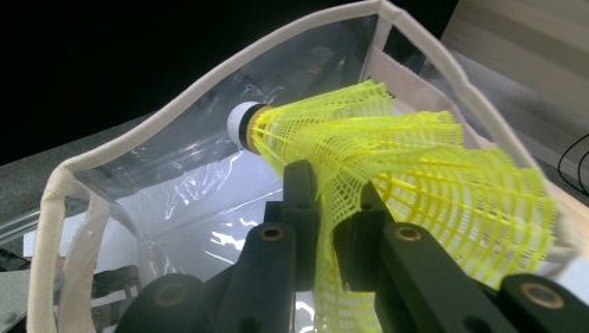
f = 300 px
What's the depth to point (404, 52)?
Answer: 22.9 cm.
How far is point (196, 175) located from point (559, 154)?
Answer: 167.5 cm.
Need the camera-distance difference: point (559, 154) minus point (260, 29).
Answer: 57.0 cm.
